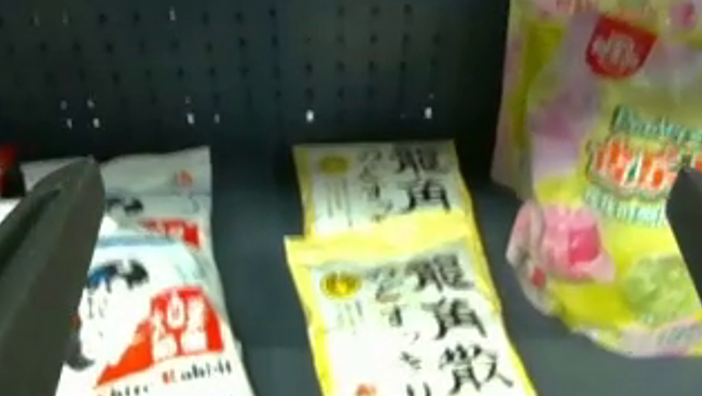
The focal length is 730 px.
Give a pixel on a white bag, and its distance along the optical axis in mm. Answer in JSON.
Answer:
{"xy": [148, 343], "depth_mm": 358}

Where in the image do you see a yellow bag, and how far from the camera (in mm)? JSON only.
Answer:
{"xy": [416, 332], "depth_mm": 394}

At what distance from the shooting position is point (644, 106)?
0.358 meters

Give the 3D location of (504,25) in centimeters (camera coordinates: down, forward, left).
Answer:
(-10.7, 46.4, -9.6)

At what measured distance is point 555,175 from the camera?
1.298ft

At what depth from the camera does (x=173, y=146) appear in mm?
506

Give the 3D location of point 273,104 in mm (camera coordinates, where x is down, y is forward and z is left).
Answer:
(-62, 489, 51)

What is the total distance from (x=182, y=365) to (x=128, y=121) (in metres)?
0.202

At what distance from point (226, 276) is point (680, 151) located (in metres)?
0.258

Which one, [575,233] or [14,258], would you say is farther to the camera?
[575,233]

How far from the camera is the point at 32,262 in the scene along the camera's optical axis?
0.101m

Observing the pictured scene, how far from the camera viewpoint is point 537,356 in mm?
415

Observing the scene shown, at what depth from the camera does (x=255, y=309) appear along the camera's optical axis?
16.77 inches

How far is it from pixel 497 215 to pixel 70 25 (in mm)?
292

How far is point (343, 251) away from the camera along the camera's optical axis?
438 millimetres

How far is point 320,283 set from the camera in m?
0.419

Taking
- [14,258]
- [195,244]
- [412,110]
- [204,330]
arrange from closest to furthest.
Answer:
[14,258] < [204,330] < [195,244] < [412,110]

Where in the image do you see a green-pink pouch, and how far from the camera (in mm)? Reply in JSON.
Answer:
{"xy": [629, 119], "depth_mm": 360}

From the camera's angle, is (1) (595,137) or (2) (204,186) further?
(2) (204,186)

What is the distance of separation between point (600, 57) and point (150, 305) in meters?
0.257
